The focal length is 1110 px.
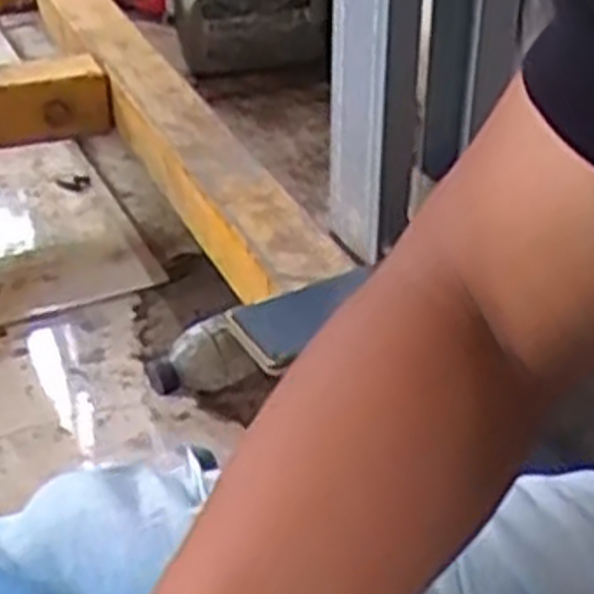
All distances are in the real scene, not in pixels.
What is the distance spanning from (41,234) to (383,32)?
614 mm

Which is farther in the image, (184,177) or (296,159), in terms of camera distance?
(296,159)

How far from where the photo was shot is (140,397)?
105.0 centimetres

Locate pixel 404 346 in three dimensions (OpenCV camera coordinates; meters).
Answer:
(0.035, 0.016, 0.364)

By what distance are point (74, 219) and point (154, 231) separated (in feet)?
0.377

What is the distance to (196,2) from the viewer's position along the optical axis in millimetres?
1530

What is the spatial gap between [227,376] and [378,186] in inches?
9.85

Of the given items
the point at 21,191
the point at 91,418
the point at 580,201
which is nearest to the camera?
the point at 580,201

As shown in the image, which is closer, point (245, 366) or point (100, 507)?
point (100, 507)

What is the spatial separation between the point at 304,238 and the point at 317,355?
0.578 metres

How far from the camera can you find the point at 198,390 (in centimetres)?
102.2

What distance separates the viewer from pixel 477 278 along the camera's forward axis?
1.167 ft

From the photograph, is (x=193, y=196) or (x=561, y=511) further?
(x=193, y=196)

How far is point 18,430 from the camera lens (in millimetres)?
1006

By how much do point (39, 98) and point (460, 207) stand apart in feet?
3.063

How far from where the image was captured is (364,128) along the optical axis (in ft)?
2.860

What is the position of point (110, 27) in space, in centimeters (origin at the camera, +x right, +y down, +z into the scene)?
(-21.6, -31.2, 129.6)

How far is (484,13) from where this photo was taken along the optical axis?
2.691ft

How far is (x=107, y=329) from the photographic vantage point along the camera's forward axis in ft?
3.708

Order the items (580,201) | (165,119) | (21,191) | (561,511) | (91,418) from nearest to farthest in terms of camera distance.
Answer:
1. (580,201)
2. (561,511)
3. (91,418)
4. (165,119)
5. (21,191)

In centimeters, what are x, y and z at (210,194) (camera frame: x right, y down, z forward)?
(-7.8, -9.2, 100.2)

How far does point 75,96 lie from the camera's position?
123.1 cm

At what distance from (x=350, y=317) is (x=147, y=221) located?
0.932 m
